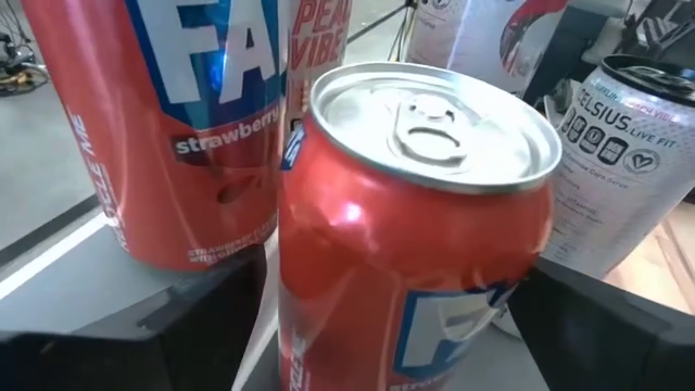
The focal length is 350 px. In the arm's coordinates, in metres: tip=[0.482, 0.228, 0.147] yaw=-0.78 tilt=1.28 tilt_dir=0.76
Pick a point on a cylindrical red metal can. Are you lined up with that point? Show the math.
Cylindrical red metal can: pixel (420, 161)
Going straight down, the gripper lands at: (383, 260)
Gap right in the picture ≈ -0.002 m
Gap up in the picture ≈ -0.016 m (as if seen from straight overhead; perspective puts the point's pixel above the landing spot)
Picture right, in the arm's axes = (cos(yaw), sin(yaw)) = (cos(-0.78), sin(-0.78)) = (0.711, -0.703)
Picture up, in the arm's axes = (-sin(yaw), cos(yaw)) = (0.703, 0.711)
Move = gap right * picture right + gap up * picture up = -0.002 * (0.711, -0.703) + (-0.016) * (0.703, 0.711) = (-0.013, -0.010) m
Target = tip + move = (0.482, 0.228) + (-0.013, -0.010) = (0.469, 0.218) m
Distance to move = sqrt((-0.013)^2 + (-0.010)^2) = 0.016 m
Lined up (within 0.02 m)? 0.016 < 0.02, so yes
